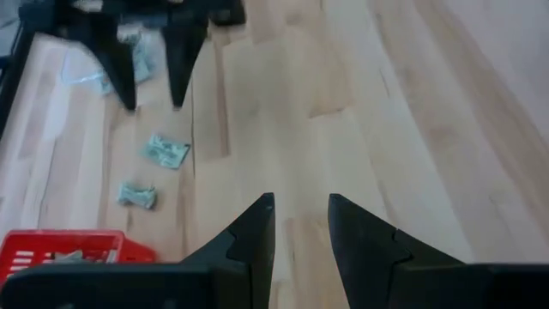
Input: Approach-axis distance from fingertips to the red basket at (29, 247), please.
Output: 13.4 centimetres
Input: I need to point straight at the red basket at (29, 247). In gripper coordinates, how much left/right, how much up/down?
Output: Left by 26.3 centimetres, down by 12.7 centimetres
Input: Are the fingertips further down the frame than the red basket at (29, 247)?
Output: No
